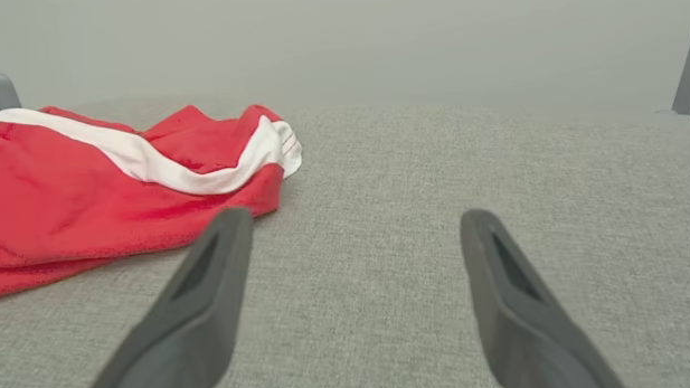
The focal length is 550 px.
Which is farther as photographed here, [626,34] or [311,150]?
[626,34]

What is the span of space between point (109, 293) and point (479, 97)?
1.834 ft

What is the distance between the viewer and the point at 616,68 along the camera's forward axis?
64.1 centimetres

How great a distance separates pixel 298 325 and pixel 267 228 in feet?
0.23

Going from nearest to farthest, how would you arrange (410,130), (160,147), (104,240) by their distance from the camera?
(104,240) → (160,147) → (410,130)

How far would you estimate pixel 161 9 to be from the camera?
0.74 metres

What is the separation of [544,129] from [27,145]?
1.042 feet

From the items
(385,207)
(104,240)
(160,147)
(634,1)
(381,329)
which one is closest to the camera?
(381,329)

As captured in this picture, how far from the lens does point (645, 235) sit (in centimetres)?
25.2

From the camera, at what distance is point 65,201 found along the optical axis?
0.904 ft

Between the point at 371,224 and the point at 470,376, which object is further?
the point at 371,224

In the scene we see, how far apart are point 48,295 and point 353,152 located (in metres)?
0.18

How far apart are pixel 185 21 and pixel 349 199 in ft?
1.81

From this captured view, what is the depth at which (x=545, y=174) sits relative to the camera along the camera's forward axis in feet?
1.01

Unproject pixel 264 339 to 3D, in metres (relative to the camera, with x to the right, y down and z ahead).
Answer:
(-0.032, 0.058, 0.219)

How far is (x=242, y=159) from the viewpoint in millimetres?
284

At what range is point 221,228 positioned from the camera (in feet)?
0.32

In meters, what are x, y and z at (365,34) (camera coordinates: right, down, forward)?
(0.026, -0.204, 0.694)

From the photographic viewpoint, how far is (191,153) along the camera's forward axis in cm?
30.8

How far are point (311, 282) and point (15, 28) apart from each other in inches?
31.30

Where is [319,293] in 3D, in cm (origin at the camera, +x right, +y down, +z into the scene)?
(-1.1, 4.3, 23.7)

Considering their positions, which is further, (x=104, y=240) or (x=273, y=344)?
(x=104, y=240)

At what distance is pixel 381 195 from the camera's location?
29.9cm
